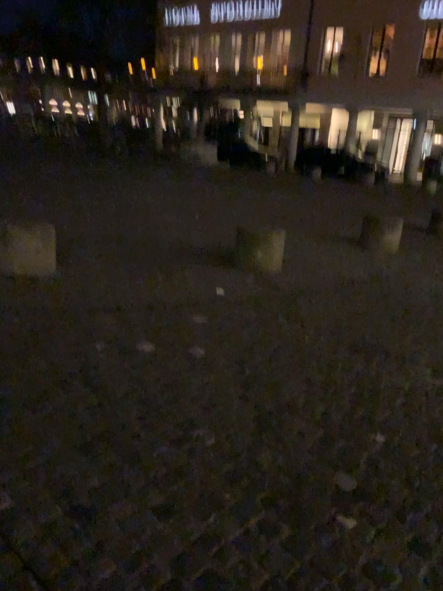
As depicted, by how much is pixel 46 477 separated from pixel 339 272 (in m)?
3.47

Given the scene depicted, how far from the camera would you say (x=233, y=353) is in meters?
2.81

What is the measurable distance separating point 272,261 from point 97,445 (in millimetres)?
2991

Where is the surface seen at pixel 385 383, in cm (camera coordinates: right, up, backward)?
(87, -50, -258)

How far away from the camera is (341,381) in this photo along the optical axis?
2574mm

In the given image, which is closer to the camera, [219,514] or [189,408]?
[219,514]

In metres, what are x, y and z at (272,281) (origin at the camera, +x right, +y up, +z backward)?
(0.44, 0.06, -4.16)

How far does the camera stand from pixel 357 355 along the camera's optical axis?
2891mm

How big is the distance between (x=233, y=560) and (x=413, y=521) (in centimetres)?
63

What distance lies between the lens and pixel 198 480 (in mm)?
1780

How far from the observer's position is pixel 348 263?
496 centimetres

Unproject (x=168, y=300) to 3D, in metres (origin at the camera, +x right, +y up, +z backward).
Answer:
(-0.38, -0.08, -3.57)

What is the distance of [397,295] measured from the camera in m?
4.09

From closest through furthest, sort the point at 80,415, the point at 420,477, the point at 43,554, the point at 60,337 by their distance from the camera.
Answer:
the point at 43,554 → the point at 420,477 → the point at 80,415 → the point at 60,337

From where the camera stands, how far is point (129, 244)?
4836 mm

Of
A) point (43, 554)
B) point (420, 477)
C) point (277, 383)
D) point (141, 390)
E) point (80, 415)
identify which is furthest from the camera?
point (277, 383)

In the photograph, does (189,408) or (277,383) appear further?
(277,383)

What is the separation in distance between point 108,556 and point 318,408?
1.19 metres

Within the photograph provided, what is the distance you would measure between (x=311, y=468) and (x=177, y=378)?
86 centimetres

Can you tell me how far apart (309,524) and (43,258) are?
3113mm

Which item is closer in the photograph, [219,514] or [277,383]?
[219,514]

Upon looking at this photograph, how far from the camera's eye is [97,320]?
3104mm

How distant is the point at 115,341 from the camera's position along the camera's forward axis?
2.84 m
